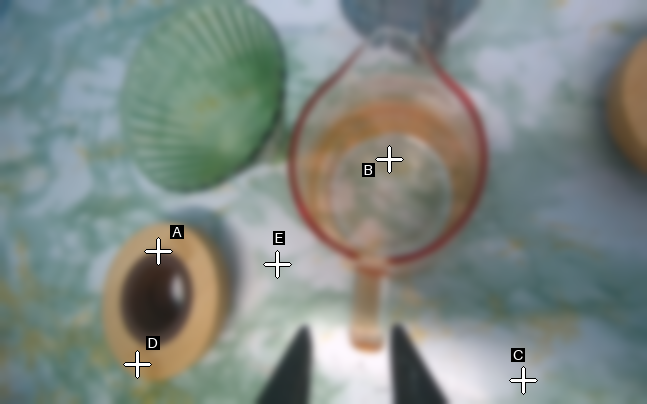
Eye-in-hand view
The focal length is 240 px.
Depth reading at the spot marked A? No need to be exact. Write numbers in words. One hundred ninety millimetres
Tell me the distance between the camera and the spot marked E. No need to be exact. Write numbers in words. One hundred ninety millimetres
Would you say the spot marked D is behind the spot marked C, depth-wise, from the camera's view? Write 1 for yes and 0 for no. 1
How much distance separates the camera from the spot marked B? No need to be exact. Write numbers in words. One hundred seventy-four millimetres
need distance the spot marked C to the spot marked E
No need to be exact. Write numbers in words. One hundred seventy-three millimetres
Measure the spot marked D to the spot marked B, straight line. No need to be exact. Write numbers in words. Two hundred twenty-two millimetres
